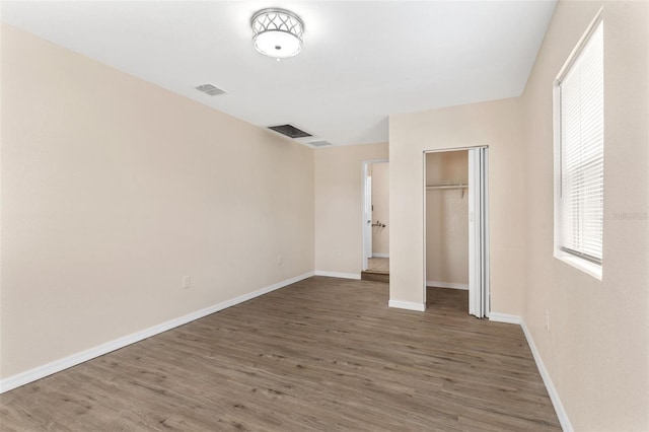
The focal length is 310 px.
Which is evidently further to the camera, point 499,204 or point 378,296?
point 378,296

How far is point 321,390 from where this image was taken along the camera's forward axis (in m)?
2.19

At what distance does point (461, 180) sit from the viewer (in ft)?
16.8

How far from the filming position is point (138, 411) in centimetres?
198

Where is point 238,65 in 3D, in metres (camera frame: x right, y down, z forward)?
(-0.77, -1.36, 2.80)

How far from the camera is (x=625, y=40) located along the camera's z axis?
1.10 meters

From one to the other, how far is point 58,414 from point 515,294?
4196 millimetres

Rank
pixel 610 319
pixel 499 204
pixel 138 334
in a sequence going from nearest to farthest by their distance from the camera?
pixel 610 319 → pixel 138 334 → pixel 499 204

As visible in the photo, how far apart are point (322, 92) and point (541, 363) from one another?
3192mm

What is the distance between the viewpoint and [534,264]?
2.80m

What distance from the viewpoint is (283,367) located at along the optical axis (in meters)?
2.53

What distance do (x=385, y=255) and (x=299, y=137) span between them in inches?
161

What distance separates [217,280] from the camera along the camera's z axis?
4.05 m

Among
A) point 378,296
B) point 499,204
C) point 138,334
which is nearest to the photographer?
point 138,334

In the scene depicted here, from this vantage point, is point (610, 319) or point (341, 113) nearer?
point (610, 319)

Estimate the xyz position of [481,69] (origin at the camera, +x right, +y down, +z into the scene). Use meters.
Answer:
(1.44, -1.35, 2.86)

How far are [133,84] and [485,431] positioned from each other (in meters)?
3.96

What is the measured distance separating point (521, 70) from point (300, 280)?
453 cm

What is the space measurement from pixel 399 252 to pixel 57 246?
3516mm

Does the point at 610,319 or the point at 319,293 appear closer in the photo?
the point at 610,319

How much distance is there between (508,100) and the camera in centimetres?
357

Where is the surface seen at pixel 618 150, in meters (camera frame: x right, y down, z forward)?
(1.10, -0.24, 1.16)

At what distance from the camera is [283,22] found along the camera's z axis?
81.7 inches
